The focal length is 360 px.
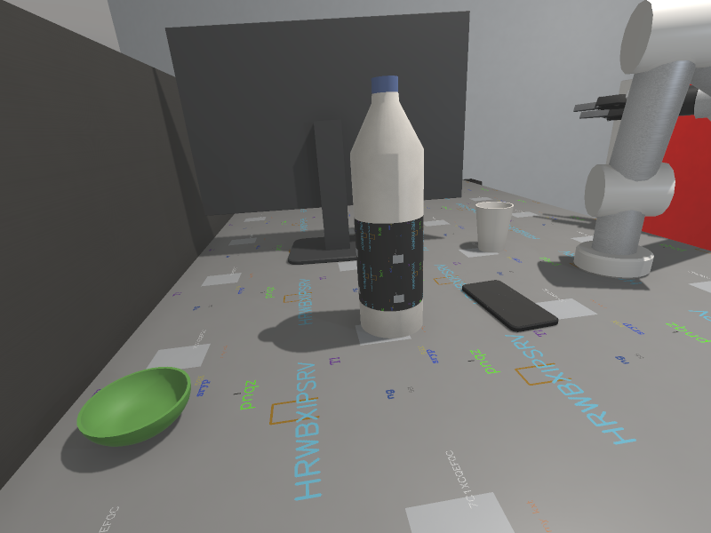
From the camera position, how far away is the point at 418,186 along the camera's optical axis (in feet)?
1.356

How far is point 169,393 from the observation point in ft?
1.246

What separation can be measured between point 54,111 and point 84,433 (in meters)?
0.354

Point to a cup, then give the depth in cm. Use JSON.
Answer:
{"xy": [492, 225], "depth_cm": 72.3}

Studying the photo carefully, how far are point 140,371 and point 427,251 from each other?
22.68 inches

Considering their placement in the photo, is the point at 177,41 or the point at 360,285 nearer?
the point at 360,285

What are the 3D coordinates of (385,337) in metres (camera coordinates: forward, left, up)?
(0.470, -0.039, -0.093)

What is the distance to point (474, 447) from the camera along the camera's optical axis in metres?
0.304

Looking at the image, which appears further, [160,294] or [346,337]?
[160,294]

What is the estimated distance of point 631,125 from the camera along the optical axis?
1.725 feet

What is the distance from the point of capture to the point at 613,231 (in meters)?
0.594

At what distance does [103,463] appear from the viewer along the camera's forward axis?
312 millimetres

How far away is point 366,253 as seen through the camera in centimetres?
44.0

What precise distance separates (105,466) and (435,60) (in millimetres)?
794

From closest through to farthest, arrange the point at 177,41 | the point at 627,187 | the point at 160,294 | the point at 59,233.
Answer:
the point at 59,233
the point at 627,187
the point at 160,294
the point at 177,41

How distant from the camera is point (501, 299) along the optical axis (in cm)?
53.3

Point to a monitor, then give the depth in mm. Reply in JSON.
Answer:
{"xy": [313, 108], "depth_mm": 721}

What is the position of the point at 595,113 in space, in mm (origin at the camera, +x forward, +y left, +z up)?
(809, -544, 348)

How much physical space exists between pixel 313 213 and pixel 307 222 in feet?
0.410

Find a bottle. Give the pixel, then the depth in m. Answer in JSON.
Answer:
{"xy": [388, 216], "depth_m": 0.410}

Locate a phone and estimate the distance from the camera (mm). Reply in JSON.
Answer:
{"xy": [509, 306], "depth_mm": 514}
